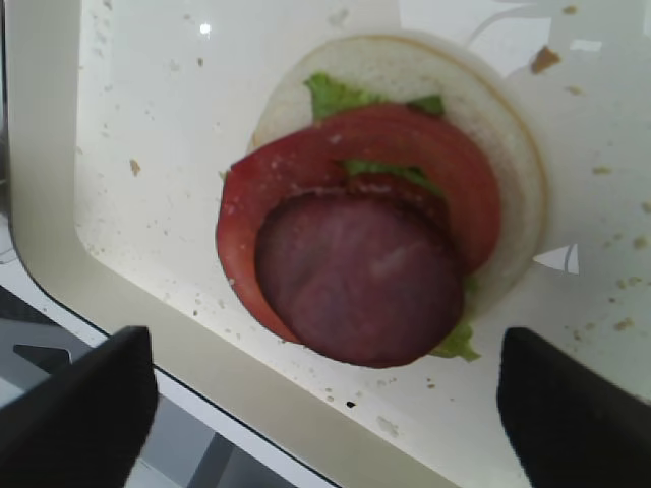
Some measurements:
What's the minimum gripper opening that fits around the meat patty at (x=360, y=277)? Round it. Spell it out. Answer: six centimetres
